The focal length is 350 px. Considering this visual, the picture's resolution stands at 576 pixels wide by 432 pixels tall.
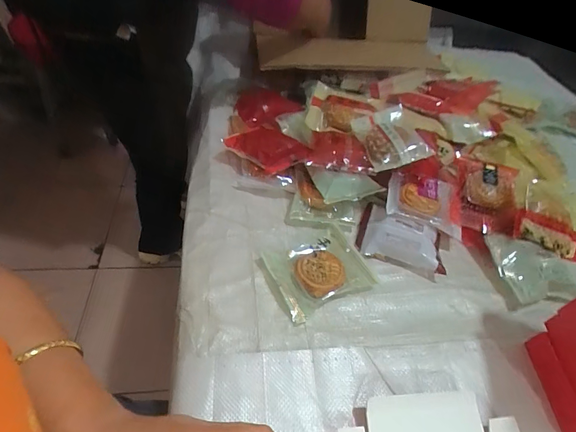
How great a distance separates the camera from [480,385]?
41.1 centimetres

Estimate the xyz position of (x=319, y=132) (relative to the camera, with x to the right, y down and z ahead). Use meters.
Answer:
(0.053, -0.143, 0.594)

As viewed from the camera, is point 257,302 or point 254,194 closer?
point 257,302

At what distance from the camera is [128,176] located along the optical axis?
1455 mm

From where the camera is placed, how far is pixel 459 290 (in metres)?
0.483

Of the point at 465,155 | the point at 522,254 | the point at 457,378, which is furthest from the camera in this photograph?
the point at 465,155

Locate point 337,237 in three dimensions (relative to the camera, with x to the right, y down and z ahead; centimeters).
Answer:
(7.3, 3.1, 51.1)

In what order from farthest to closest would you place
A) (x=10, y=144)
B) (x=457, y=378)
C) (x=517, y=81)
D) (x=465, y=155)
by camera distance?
1. (x=10, y=144)
2. (x=517, y=81)
3. (x=465, y=155)
4. (x=457, y=378)

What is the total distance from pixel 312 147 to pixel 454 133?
0.262 m

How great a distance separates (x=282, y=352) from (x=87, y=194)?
1444 millimetres

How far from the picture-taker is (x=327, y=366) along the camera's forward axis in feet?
1.336

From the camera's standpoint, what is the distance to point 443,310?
0.461m

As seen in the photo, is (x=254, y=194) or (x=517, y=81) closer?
(x=254, y=194)

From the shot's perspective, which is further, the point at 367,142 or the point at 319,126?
the point at 319,126

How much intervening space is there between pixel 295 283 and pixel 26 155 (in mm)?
1588

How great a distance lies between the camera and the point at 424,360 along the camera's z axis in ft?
1.388

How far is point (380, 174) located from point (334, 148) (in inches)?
3.35

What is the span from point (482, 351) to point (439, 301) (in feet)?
0.246

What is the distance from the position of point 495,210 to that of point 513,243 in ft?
0.187

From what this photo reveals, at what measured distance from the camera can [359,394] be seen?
1.296 feet

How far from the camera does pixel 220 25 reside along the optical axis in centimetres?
119.0

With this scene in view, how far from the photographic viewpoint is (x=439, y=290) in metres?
0.482

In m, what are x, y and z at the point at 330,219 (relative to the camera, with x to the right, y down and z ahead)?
(0.068, 0.006, 0.550)
